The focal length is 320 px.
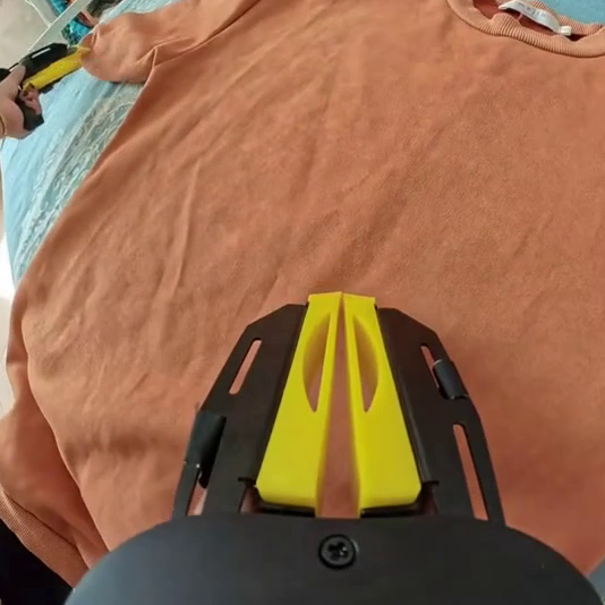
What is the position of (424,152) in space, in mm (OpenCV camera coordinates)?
(98, -125, 232)

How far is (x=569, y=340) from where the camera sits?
0.170 meters

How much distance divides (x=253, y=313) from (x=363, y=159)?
0.157m

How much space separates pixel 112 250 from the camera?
1.063 ft

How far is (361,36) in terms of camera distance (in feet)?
0.915

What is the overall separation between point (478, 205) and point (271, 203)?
171mm

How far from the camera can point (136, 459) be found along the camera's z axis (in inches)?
9.61

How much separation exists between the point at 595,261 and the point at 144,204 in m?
0.428

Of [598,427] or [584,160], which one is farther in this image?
[584,160]

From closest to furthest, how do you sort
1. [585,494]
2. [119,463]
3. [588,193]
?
[585,494] → [588,193] → [119,463]

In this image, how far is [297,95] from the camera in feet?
0.941

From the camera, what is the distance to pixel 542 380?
6.74 inches

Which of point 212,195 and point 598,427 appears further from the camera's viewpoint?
point 212,195

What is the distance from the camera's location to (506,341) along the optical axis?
0.611 ft

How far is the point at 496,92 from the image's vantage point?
220 millimetres

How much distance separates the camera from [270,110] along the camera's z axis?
0.293 m

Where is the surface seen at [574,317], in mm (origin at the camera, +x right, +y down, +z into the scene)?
(191, 11, 171)

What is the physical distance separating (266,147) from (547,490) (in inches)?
14.40

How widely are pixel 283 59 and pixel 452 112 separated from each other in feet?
0.679

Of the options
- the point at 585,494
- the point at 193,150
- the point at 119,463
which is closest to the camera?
the point at 585,494

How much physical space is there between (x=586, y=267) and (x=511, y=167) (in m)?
0.100

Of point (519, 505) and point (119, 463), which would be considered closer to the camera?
point (519, 505)

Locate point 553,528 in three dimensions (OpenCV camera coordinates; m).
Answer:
(0.171, 0.160, 0.142)
